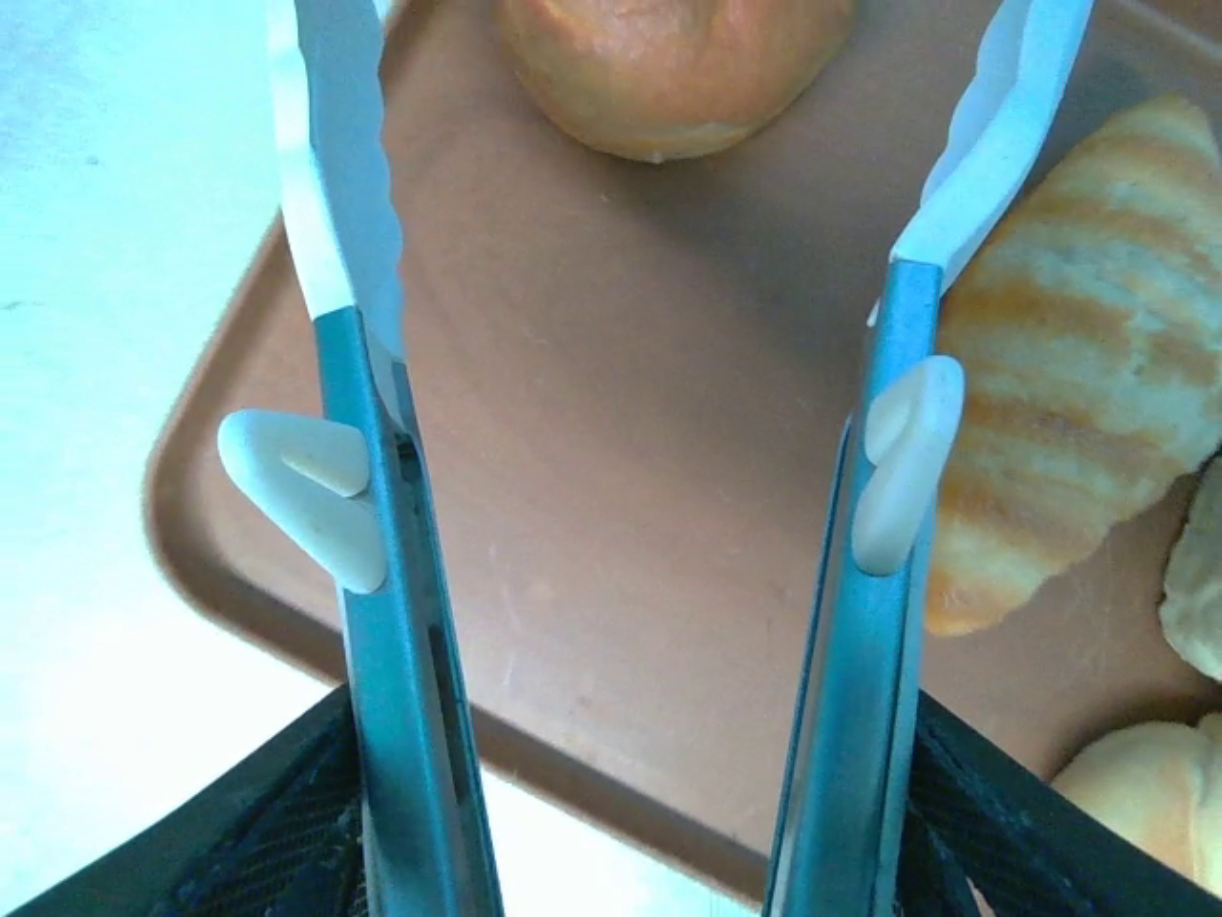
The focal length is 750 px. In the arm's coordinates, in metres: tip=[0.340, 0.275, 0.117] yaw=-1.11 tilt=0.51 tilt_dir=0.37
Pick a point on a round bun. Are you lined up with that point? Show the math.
Round bun: pixel (669, 65)
Going straight down, the gripper lands at: (605, 584)
Gap right in the image ≈ 0.014 m
Gap up in the image ≈ 0.119 m
Image right, in the arm's axes = (cos(yaw), sin(yaw)) = (cos(-1.11), sin(-1.11)) = (0.445, -0.896)
Image up, in the arm's axes = (-sin(yaw), cos(yaw)) = (0.896, 0.445)
Move = gap right × image right + gap up × image up = 0.014 × (0.445, -0.896) + 0.119 × (0.896, 0.445) = (0.113, 0.040) m
Target = tip + move = (0.340, 0.275) + (0.113, 0.040) = (0.453, 0.315) m
Distance to move = √(0.113² + 0.040²) = 0.120 m
Lined up (within 0.02 m)? 0.120 ≥ 0.02, so no
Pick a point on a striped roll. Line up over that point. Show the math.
Striped roll: pixel (1070, 344)
Going straight down, the gripper lands at: (605, 584)
Gap right in the image ≈ 0.100 m
Gap up in the image ≈ 0.057 m
Image right, in the arm's axes = (cos(yaw), sin(yaw)) = (cos(-1.11), sin(-1.11)) = (0.445, -0.896)
Image up, in the arm's axes = (-sin(yaw), cos(yaw)) = (0.896, 0.445)
Move = gap right × image right + gap up × image up = 0.100 × (0.445, -0.896) + 0.057 × (0.896, 0.445) = (0.096, -0.064) m
Target = tip + move = (0.340, 0.275) + (0.096, -0.064) = (0.436, 0.211) m
Distance to move = √(0.096² + (-0.064)²) = 0.115 m
Lined up already (within 0.02 m)? 0.115 ≥ 0.02, so no
